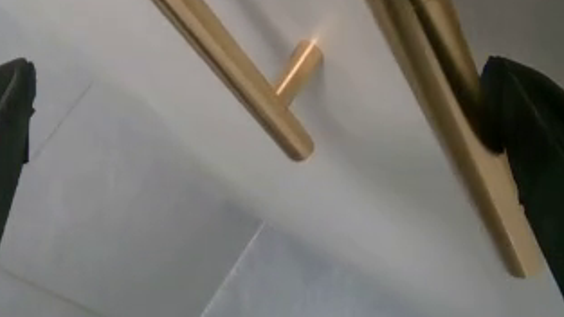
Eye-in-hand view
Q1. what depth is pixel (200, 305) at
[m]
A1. 0.833m

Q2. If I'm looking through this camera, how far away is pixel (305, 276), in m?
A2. 0.840m

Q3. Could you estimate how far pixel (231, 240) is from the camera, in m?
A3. 0.806m

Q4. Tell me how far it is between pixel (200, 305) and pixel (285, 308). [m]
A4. 0.116m

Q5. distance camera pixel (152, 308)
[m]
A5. 0.754m

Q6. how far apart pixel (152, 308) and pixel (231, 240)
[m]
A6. 0.135m

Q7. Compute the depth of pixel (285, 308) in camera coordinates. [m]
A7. 0.838m

